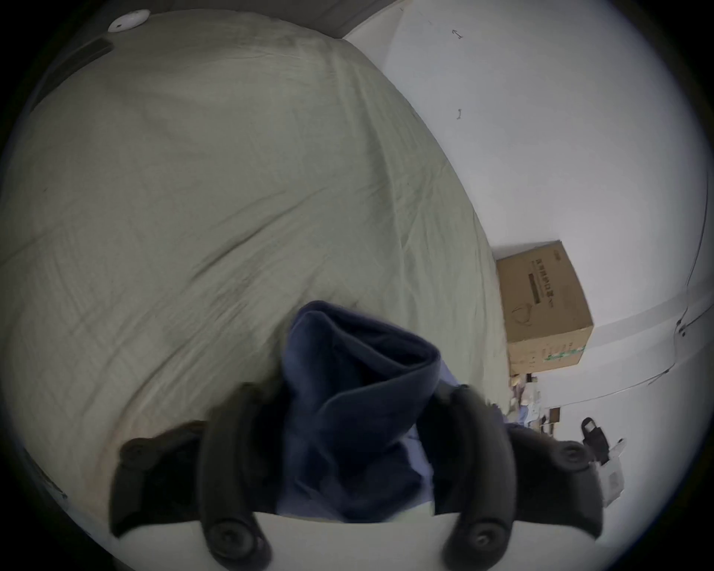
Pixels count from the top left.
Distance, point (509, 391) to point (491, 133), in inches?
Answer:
50.1 inches
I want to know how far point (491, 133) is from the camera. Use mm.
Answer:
665 millimeters
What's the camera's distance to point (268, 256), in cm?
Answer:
10.9 centimeters
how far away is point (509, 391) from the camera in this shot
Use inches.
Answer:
32.7 inches
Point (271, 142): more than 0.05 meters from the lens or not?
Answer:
yes
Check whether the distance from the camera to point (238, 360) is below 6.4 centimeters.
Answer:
no
